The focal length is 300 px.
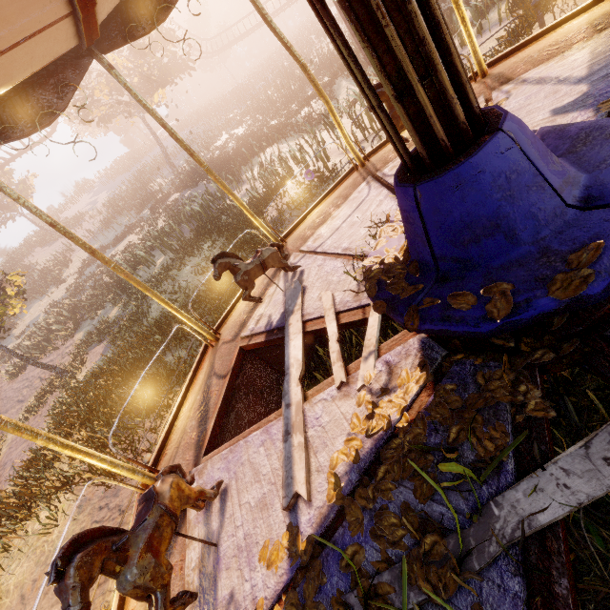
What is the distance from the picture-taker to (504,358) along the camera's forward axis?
173 cm

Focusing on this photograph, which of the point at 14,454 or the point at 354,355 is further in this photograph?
the point at 14,454

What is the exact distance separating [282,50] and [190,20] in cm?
1615

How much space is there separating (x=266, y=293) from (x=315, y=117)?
17728 mm

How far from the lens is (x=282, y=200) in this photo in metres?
10.3

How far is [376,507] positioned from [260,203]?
1091 centimetres

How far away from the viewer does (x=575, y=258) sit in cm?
127

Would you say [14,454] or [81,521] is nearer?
[81,521]

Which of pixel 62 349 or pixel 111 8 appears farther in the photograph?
pixel 62 349

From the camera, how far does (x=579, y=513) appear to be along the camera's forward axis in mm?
1719

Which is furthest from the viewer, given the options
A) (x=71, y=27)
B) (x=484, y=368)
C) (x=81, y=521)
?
(x=81, y=521)

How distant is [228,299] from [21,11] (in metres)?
7.11

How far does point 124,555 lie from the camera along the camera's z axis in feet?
5.61

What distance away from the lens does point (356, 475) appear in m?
1.89

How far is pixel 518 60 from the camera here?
3779 mm

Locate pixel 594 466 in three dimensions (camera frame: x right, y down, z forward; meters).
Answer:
(1.17, 0.65, 1.24)

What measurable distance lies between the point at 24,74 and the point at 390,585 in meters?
5.11

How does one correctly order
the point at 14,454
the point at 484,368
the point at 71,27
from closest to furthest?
1. the point at 484,368
2. the point at 71,27
3. the point at 14,454

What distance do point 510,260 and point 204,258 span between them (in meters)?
12.4

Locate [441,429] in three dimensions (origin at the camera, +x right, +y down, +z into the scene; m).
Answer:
(0.78, 0.71, 1.74)

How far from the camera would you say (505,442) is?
1.48 meters

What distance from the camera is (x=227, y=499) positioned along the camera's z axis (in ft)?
8.13

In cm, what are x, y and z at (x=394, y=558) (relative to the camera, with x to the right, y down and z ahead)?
(44, 125, 151)
